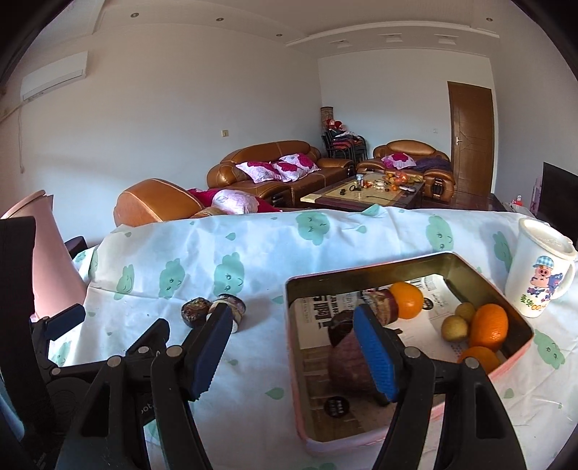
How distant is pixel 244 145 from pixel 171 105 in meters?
1.19

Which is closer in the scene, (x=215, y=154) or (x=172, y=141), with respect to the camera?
(x=172, y=141)

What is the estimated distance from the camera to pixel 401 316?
0.18 metres

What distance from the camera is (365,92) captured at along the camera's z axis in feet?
10.92

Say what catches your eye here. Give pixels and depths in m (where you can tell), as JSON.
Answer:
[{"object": "pink metal tin", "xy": [361, 278], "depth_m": 0.217}, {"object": "white cartoon mug", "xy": [540, 271]}]

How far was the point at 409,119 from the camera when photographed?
3.14m

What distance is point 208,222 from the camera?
0.31 m

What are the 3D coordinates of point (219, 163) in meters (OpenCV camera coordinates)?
(-0.889, -1.051, 2.501)

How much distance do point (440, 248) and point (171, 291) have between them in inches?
14.46

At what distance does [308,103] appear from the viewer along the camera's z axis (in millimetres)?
3576

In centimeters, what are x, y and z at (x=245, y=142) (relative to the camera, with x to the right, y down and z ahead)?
(-64.0, -148.9, 279.8)

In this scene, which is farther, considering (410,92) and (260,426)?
(410,92)

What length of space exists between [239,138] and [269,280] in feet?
9.70

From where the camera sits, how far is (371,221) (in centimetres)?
27.5

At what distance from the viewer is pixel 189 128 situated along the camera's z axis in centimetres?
212.3

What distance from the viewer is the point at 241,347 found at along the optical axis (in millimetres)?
192

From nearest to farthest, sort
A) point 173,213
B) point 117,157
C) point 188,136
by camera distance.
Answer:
point 173,213, point 117,157, point 188,136

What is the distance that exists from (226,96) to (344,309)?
310.4 cm
